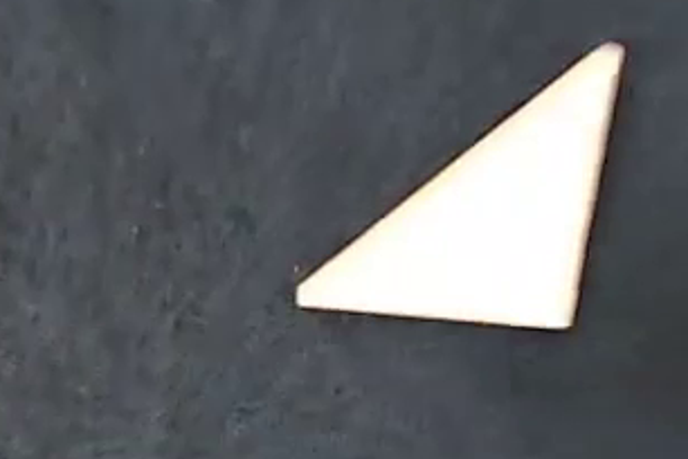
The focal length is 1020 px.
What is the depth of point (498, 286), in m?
0.14
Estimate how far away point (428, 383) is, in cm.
14.7
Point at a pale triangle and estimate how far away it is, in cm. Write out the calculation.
Pixel: (491, 214)
Edge pixels: (450, 163), (575, 320)
Size in the image = √((575 - 450)² + (320 - 163)²) = 201 px
Physical size ≈ 2.8 cm
Depth = focal length × physical size / size in the image = 1020 × 2.8 / 201 = 14.2 cm
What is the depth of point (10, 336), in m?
0.14
